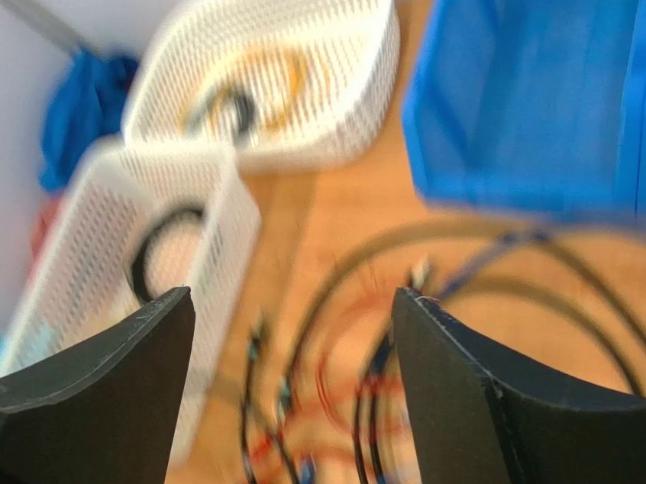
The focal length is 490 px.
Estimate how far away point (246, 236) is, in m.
0.52
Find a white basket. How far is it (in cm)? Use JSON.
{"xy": [316, 16], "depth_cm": 59.8}
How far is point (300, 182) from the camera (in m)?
0.55
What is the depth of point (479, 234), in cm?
41.5
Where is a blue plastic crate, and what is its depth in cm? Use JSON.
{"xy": [523, 111], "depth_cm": 43.4}
